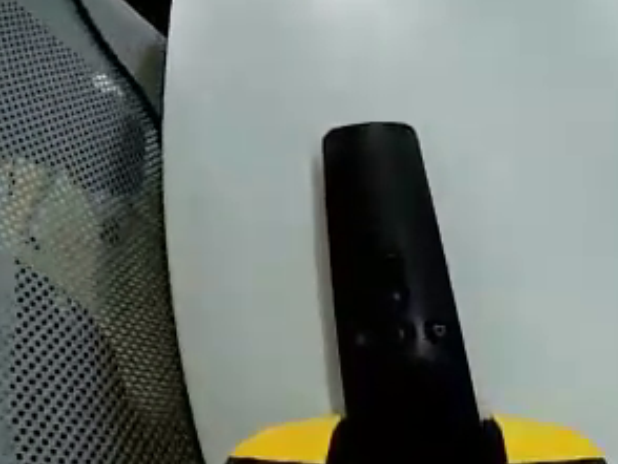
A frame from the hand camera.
**Question:** Check whether the distance from the camera to the remote control at x=398, y=326 is below 2 inches. Return JSON.
**Answer:** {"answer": false}

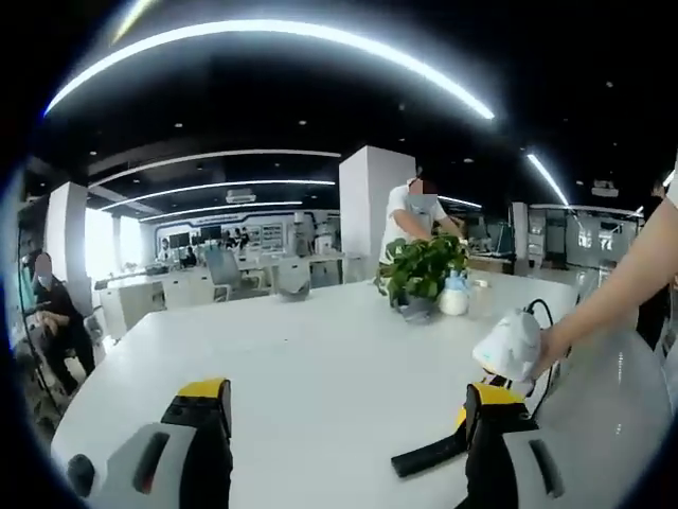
**Question:** Check whether the distance from the camera to the plant at x=422, y=267 is below 10 inches. Return JSON.
**Answer:** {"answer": false}

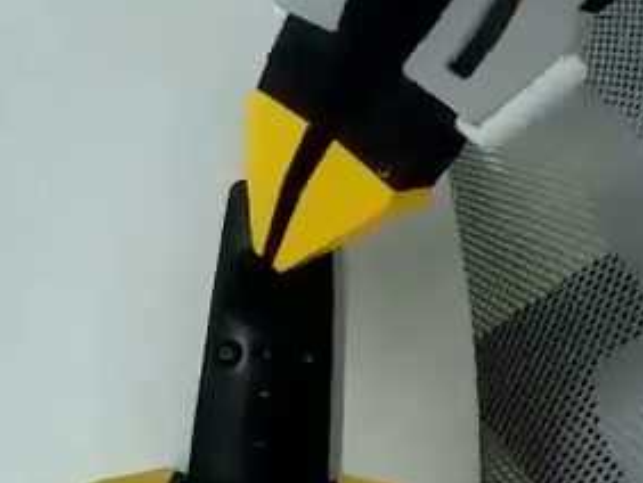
**Question:** Check whether the distance from the camera to the remote control at x=258, y=438 is below 2.1 inches. Return JSON.
**Answer:** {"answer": false}

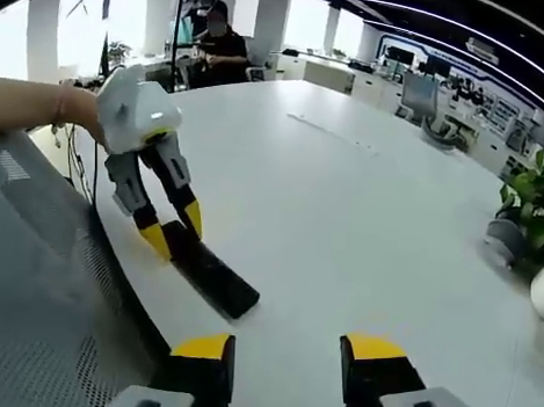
**Question:** Check whether the distance from the camera to the worktop at x=383, y=238 is below 9 inches. Return JSON.
**Answer:** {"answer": false}

